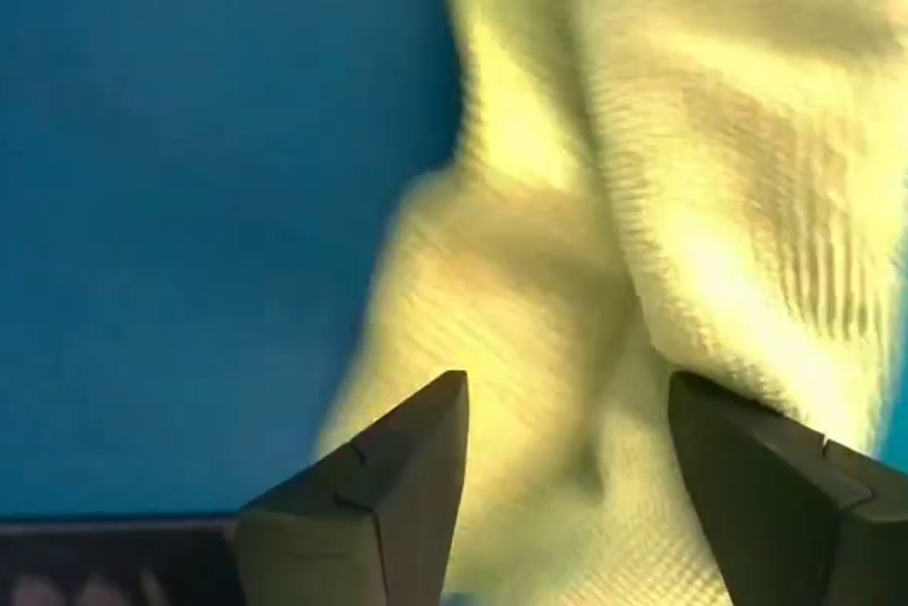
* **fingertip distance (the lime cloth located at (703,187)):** 4.6 centimetres
